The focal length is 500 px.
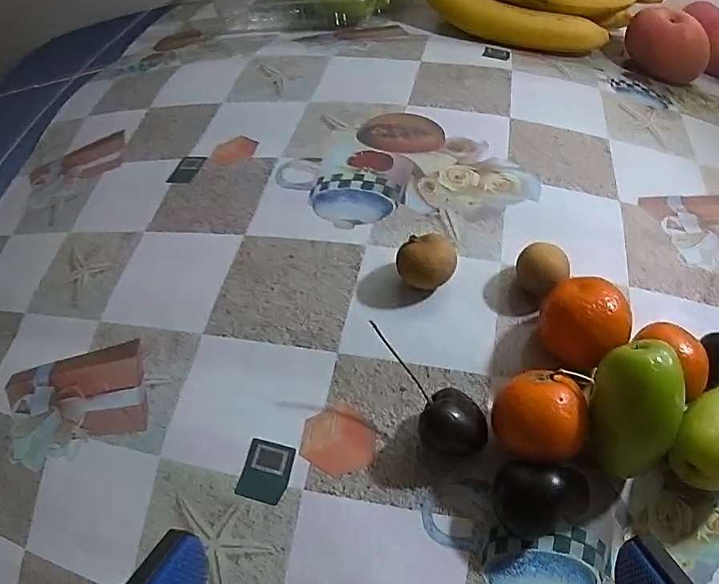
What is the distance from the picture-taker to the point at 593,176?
0.27 metres

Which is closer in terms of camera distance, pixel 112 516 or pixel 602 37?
pixel 112 516

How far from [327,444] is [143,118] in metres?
0.30

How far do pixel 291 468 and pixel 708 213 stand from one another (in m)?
0.28

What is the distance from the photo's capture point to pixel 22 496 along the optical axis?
0.19 metres

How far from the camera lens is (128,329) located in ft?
0.77

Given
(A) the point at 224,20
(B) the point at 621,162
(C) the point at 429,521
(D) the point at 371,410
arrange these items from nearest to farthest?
(C) the point at 429,521 < (D) the point at 371,410 < (B) the point at 621,162 < (A) the point at 224,20

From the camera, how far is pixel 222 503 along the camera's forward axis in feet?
0.59

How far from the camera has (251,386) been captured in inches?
8.20

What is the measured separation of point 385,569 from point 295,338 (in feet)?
0.35

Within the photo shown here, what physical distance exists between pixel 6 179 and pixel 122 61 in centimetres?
16.8

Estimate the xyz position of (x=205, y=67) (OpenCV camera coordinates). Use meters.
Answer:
(-0.132, -0.195, 0.376)

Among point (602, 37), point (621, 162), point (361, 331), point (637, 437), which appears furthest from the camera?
point (602, 37)

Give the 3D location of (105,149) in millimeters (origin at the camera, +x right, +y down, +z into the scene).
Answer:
(-192, -117, 331)

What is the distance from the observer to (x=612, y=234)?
0.24 m

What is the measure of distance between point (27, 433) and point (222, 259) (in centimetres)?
13.8

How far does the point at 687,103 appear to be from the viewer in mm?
315

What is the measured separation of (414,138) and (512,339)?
0.481ft

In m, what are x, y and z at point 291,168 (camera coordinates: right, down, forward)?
(-0.041, -0.074, 0.287)

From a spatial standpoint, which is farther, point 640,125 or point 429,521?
point 640,125

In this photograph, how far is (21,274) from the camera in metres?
0.27

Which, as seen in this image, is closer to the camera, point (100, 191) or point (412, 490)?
point (412, 490)

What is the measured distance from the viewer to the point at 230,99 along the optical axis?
13.41 inches
